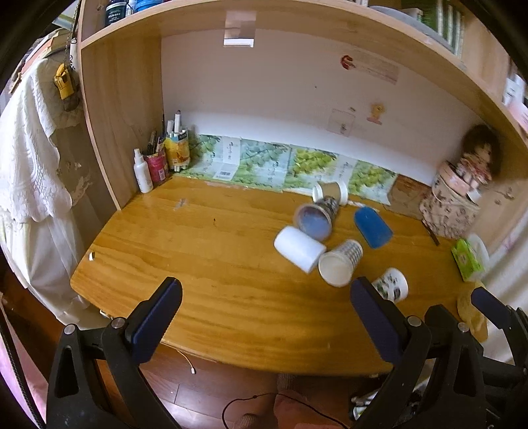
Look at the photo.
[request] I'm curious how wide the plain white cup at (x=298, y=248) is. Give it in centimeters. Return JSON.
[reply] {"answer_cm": 5.9}
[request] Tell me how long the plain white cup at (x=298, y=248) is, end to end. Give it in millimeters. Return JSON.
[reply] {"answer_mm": 92}
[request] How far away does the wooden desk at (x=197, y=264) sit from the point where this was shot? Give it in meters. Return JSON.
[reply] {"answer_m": 0.376}
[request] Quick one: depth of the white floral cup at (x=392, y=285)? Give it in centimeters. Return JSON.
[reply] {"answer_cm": 30.3}
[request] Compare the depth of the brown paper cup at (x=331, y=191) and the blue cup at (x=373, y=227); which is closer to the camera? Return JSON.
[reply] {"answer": "blue cup"}
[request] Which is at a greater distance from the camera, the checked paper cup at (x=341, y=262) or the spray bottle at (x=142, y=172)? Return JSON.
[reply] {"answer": "spray bottle"}
